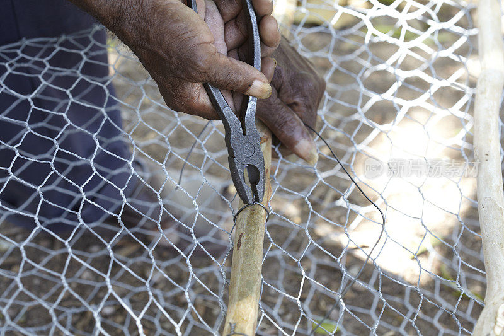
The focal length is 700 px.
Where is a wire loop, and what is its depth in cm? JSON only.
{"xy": [250, 205], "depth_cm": 66.1}
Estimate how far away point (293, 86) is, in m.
0.778
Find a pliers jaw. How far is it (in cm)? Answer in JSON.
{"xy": [251, 170], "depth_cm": 66.9}
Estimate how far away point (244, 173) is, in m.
0.672
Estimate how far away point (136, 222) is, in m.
0.993
